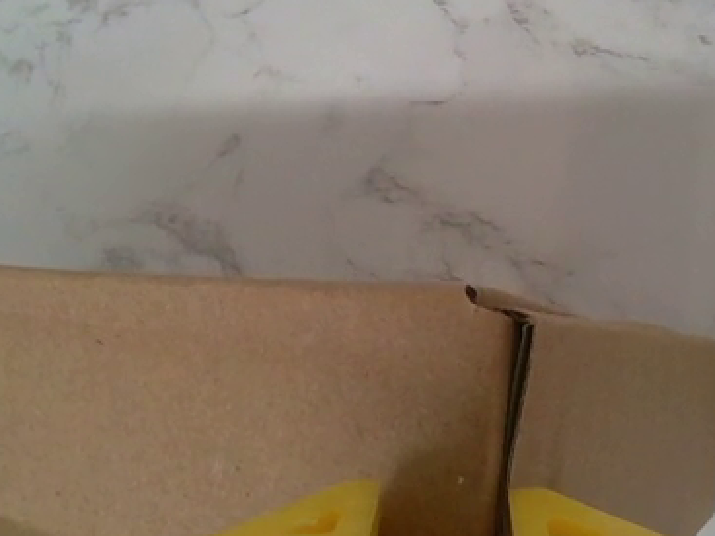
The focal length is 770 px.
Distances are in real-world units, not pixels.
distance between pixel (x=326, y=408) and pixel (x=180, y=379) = 2.8 cm.
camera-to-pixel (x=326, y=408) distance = 10.0 cm.
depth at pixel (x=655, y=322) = 23.9 cm.
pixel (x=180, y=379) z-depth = 11.7 cm.
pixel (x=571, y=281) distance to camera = 25.8 cm.
